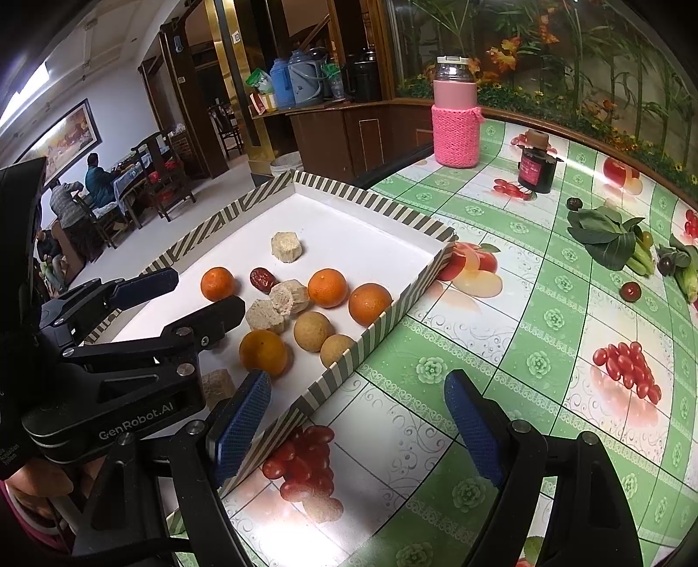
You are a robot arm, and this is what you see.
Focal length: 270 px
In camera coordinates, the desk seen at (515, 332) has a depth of 18.0 centimetres.
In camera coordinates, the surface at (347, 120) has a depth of 114.6 centimetres.
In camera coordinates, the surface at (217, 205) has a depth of 224.6 centimetres.
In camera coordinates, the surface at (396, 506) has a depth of 11.7 centimetres.
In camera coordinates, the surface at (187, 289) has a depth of 24.2 centimetres.
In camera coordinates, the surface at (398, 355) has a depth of 18.4 centimetres.
